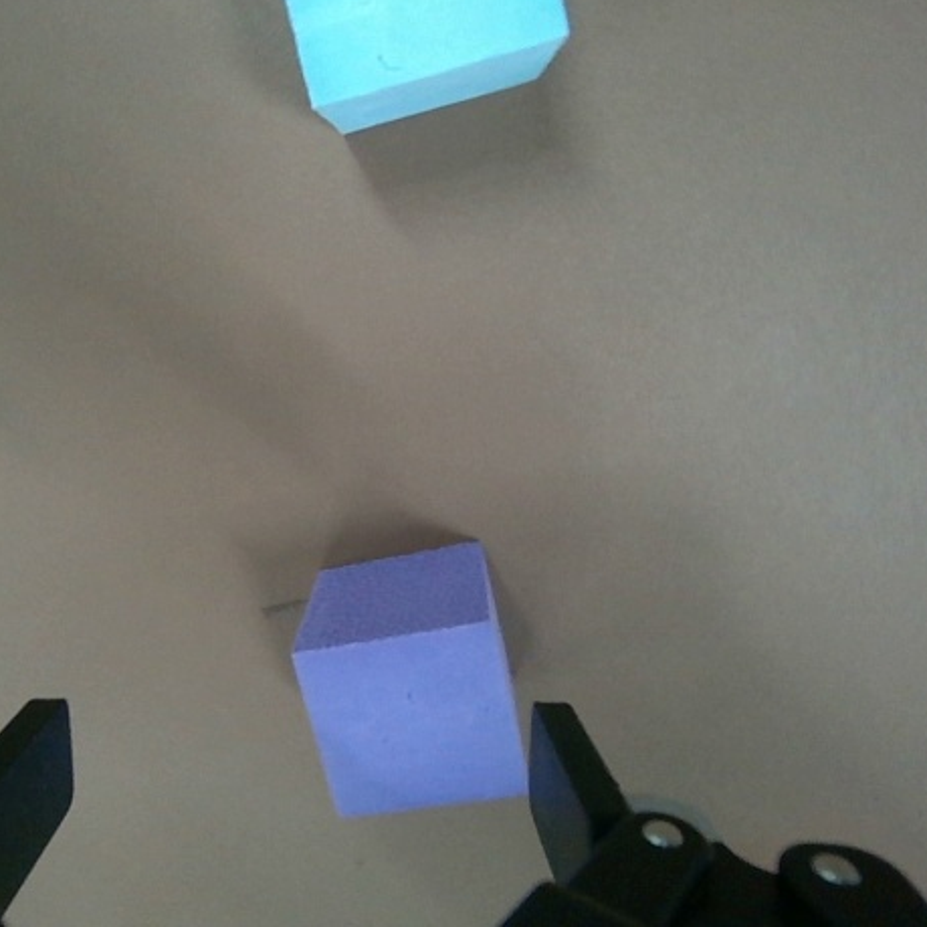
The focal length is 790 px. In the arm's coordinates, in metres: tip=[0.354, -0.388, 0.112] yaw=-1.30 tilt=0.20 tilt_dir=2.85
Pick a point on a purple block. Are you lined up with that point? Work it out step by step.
Purple block: at (406, 679)
Where the gripper would land: (357, 535)
Error right in the image ≈ 0.020 m
Error up in the image ≈ -0.018 m
Image right, in the arm's axes = (cos(yaw), sin(yaw)) = (cos(-1.30), sin(-1.30)) = (0.267, -0.964)
Image up, in the arm's axes = (-sin(yaw), cos(yaw)) = (0.964, 0.267)
Move = error right × image right + error up × image up = 0.020 × (0.267, -0.964) + (-0.018) × (0.964, 0.267) = (-0.012, -0.024) m
New position = tip + move = (0.354, -0.388) + (-0.012, -0.024) = (0.342, -0.412) m
Length of the move = √((-0.012)² + (-0.024)²) = 0.027 m
Lined up (within 0.02 m)? 0.027 ≥ 0.02, so no
